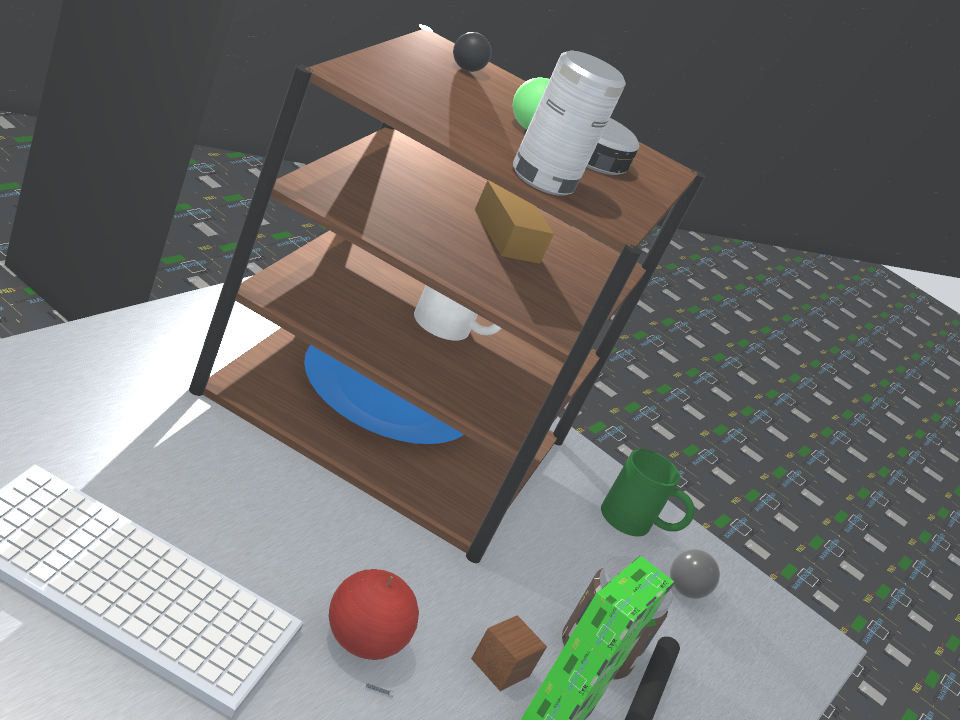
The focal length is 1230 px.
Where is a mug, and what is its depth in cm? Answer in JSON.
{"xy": [644, 495], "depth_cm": 145.3}
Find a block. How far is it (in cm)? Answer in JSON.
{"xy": [513, 224], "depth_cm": 131.8}
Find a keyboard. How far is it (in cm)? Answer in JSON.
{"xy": [138, 591], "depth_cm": 108.9}
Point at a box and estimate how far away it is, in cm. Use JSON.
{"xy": [600, 643], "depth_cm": 107.2}
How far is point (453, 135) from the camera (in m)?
1.200
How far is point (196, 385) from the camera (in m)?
1.373
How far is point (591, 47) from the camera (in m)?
4.176
